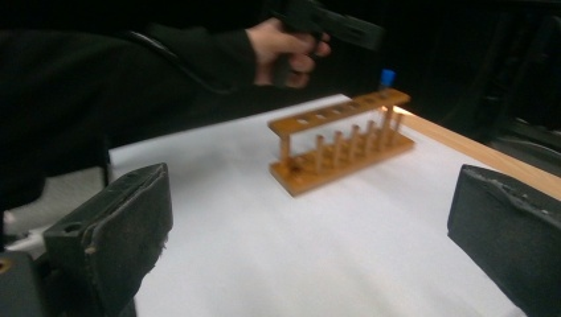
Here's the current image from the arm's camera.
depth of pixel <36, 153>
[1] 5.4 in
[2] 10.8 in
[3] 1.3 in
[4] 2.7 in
[2] 10.8 in
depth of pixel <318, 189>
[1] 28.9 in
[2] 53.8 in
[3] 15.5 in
[3] 15.5 in
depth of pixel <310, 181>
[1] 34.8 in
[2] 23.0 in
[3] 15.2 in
[3] 15.2 in
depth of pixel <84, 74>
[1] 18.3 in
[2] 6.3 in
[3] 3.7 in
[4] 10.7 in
[4] 10.7 in
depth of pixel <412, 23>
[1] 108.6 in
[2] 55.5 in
[2] 55.5 in
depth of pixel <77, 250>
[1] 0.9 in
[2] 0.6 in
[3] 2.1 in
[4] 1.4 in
[3] 2.1 in
